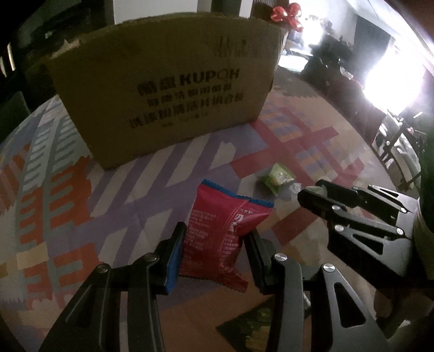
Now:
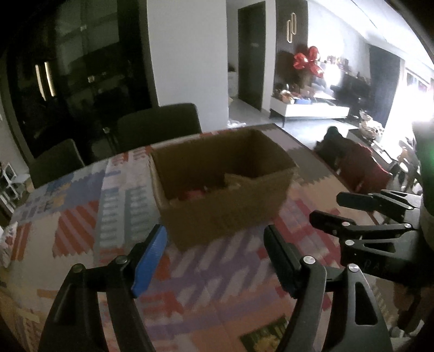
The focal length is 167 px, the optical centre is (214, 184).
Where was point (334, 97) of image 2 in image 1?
[311, 54]
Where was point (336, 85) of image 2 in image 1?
[315, 44]
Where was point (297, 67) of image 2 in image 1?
[275, 19]
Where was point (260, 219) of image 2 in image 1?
[233, 116]
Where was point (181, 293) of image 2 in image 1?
[105, 247]
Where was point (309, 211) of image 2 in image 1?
[301, 122]
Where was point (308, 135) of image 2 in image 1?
hidden
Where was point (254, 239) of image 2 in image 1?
[224, 147]
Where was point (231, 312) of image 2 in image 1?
[195, 280]
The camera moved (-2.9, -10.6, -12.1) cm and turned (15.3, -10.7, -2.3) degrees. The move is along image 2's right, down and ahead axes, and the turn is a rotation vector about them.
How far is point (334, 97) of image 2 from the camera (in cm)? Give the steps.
Match in image 1: (311, 54)
Lens distortion: too large to triangulate
Depth ≈ 252.1 cm
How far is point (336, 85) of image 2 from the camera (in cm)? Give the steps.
Match in image 1: (315, 44)
Lens distortion: too large to triangulate
Depth ≈ 229.0 cm
